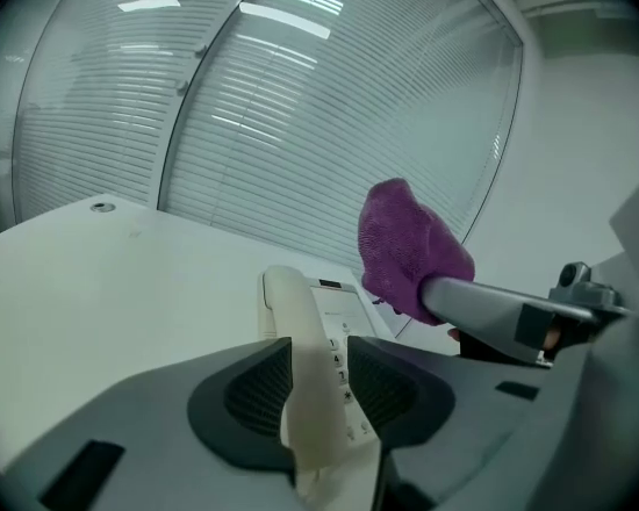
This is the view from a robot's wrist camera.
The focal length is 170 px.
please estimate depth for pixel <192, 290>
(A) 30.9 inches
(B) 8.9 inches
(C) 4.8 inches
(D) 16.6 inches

(B) 8.9 inches

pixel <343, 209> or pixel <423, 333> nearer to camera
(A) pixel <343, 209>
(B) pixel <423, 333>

(A) pixel <343, 209>

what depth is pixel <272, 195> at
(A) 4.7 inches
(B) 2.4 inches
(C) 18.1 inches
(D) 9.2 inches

(C) 18.1 inches

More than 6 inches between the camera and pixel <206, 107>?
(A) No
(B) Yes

(B) Yes

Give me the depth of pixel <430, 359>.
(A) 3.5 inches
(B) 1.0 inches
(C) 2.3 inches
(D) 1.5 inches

(C) 2.3 inches

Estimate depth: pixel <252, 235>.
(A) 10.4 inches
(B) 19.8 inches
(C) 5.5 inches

(B) 19.8 inches

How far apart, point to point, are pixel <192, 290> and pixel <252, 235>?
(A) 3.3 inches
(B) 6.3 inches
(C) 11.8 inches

(C) 11.8 inches

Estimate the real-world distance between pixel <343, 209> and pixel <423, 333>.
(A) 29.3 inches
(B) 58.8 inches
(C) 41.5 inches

(A) 29.3 inches

